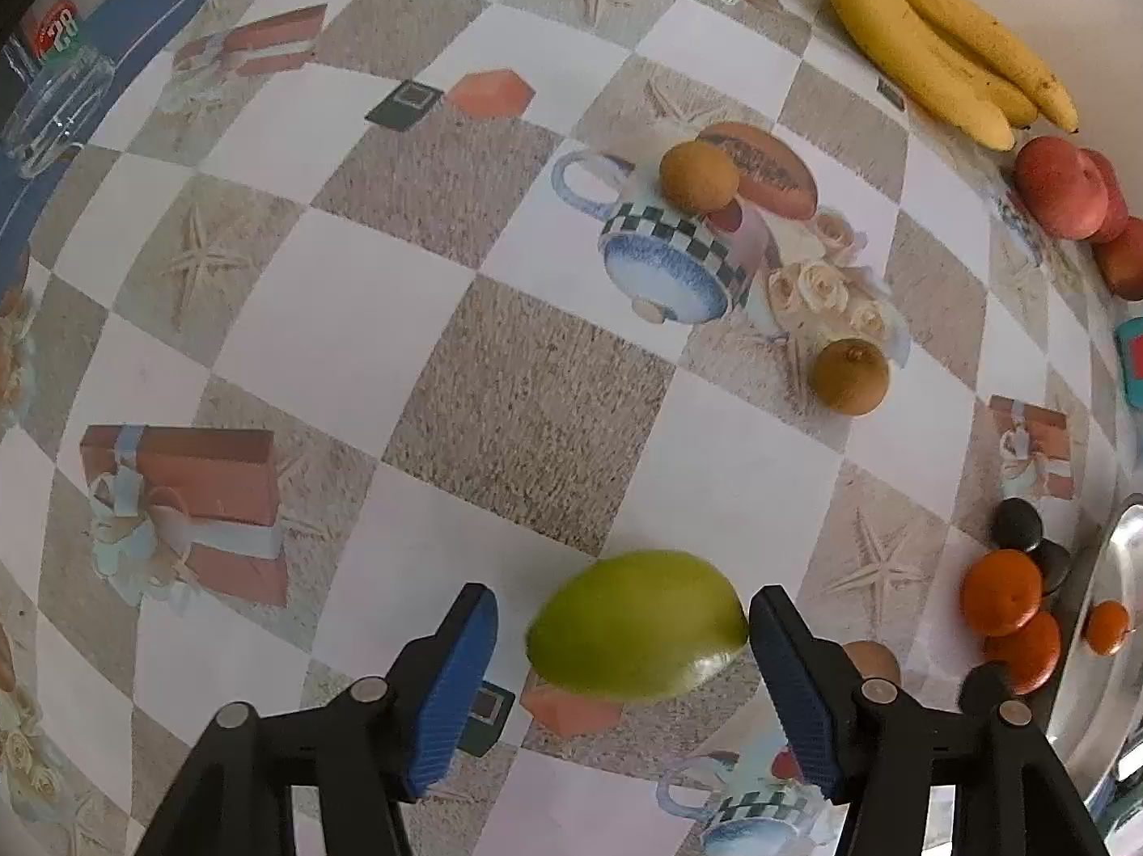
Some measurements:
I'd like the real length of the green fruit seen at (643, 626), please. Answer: About 5.4cm.
